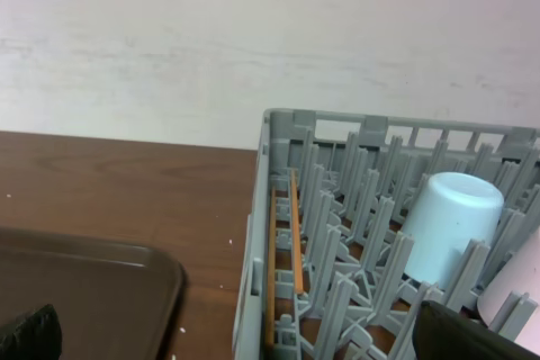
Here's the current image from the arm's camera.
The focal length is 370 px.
Operator: The light-blue cup at (455, 213): still ahead of the fingertips after they advance 24 centimetres in the direction they face?
Robot: No
Operator: Does the end effector have to travel left to line up with the light-blue cup at (455, 213)?
Robot: No
